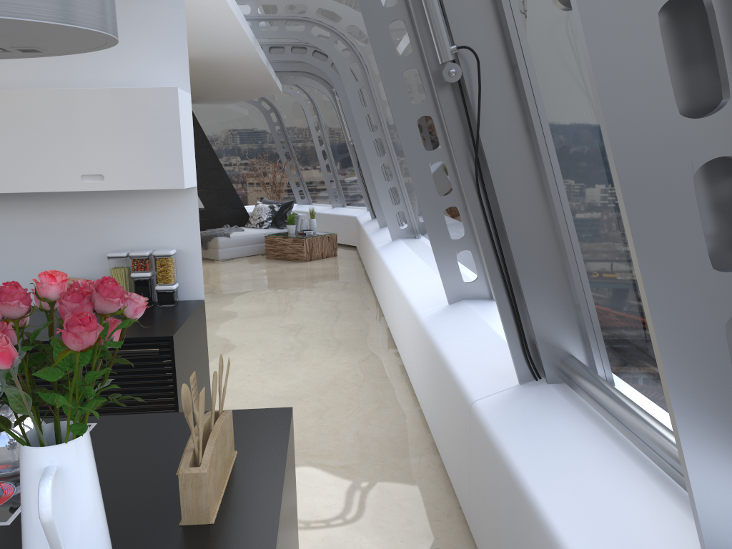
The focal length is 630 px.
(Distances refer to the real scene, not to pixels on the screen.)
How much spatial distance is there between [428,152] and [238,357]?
2.59m

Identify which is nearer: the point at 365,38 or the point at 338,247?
the point at 365,38

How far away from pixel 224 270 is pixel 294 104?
4728mm

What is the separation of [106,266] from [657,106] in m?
3.27

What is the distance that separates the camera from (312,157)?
13582 millimetres

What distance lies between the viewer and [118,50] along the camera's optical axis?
3.49 m

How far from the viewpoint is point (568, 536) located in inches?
66.3

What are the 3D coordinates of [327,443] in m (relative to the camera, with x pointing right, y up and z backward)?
(-0.23, -1.00, -3.76)

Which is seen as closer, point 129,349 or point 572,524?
point 572,524

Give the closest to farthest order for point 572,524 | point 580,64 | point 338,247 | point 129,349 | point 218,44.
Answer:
point 572,524, point 580,64, point 129,349, point 218,44, point 338,247

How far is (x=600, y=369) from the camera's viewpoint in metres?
2.52

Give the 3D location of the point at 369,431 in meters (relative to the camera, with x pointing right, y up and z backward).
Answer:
(0.02, -0.97, -3.91)

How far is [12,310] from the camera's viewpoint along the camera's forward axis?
109 cm

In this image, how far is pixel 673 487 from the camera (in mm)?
1750

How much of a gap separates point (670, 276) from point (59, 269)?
11.2 feet

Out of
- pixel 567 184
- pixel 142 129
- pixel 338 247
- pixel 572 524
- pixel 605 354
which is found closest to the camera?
pixel 572 524

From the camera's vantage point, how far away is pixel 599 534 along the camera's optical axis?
165 cm

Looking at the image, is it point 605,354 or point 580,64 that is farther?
point 605,354

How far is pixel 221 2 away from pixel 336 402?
3.22 m

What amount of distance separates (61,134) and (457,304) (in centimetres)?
249

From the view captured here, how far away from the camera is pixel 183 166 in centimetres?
329

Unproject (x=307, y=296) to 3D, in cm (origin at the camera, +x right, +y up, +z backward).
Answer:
(-74, -27, -796)

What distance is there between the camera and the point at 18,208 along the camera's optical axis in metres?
3.60
